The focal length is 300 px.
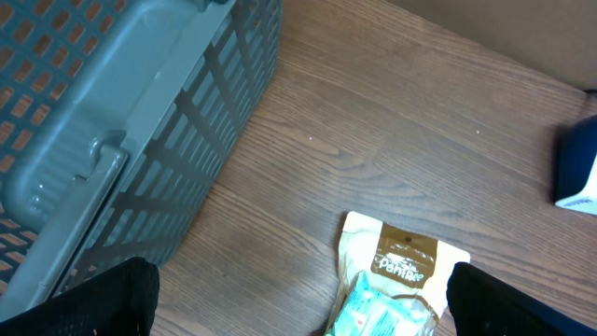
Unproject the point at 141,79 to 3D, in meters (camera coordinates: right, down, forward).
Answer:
(-0.225, -0.126, 0.427)

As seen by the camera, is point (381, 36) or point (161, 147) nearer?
point (161, 147)

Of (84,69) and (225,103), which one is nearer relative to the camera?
(225,103)

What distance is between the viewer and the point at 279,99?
1.439ft

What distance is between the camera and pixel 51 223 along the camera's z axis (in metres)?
0.160

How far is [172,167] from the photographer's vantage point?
246 mm

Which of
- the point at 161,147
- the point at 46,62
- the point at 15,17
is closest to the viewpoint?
the point at 161,147

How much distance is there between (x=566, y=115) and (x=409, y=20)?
0.268 metres

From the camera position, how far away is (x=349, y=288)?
0.360 m

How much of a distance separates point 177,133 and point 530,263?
454mm

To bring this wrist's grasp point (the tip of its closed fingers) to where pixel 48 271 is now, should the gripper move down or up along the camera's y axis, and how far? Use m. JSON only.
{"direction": "down", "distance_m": 0.019}

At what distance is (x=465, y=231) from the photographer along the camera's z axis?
402 millimetres

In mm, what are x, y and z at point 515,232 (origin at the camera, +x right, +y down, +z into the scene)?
(289, 86, 402)

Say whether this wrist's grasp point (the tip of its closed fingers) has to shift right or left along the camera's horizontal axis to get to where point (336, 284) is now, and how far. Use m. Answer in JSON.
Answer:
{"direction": "right", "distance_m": 0.048}

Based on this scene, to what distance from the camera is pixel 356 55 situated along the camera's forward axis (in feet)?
1.490

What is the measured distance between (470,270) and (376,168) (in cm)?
33.9

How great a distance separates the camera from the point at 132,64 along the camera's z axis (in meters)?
0.430

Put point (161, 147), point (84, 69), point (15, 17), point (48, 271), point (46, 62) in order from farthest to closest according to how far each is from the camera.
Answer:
1. point (84, 69)
2. point (46, 62)
3. point (15, 17)
4. point (161, 147)
5. point (48, 271)

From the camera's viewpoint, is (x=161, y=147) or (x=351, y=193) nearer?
(x=161, y=147)

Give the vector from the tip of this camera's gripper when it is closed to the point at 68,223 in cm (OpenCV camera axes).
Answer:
(-12.3, -0.4, 6.5)

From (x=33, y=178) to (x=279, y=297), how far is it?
0.357m

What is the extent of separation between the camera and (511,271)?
0.392 metres

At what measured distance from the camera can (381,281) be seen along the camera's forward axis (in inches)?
13.79

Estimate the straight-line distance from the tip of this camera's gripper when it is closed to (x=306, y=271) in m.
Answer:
0.311

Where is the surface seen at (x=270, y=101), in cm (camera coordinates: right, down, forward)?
(-4.1, -9.7, 43.8)

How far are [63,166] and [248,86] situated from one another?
282 millimetres

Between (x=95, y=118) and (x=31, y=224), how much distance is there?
0.156 m
